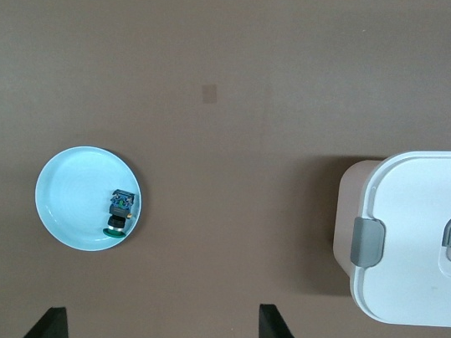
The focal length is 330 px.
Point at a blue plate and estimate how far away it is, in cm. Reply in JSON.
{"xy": [70, 203], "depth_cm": 57.7}
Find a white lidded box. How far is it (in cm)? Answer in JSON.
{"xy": [409, 235], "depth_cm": 41.5}
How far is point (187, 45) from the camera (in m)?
0.525
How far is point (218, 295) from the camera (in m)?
0.601
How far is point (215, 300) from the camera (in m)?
0.603
